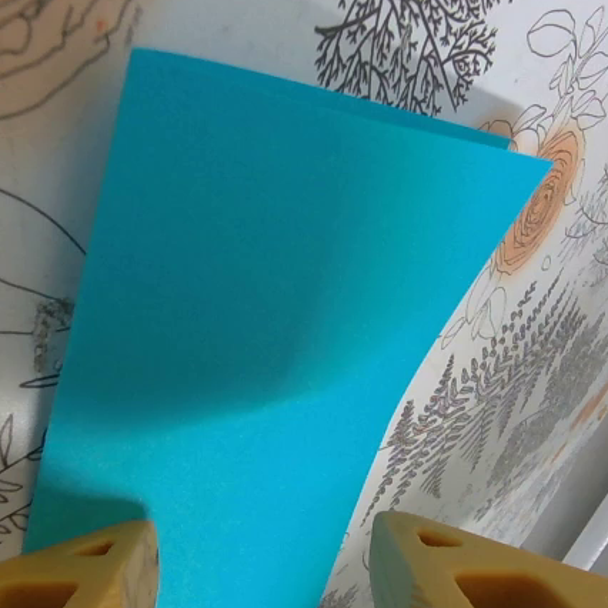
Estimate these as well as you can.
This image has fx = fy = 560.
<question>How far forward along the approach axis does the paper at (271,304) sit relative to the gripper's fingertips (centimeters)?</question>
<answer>0.8 cm</answer>
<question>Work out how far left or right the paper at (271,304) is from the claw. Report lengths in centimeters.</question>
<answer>0.1 cm to the right</answer>
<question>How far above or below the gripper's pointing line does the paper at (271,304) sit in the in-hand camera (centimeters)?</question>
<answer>3.9 cm up</answer>
